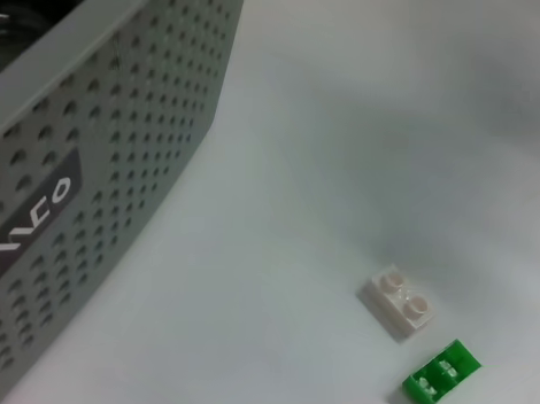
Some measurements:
- max dimension of the white block at (406,307): 3.1cm
- width of the white block at (406,307) in scene: 1.8cm
- the white block at (406,307) camera range: 31.7cm
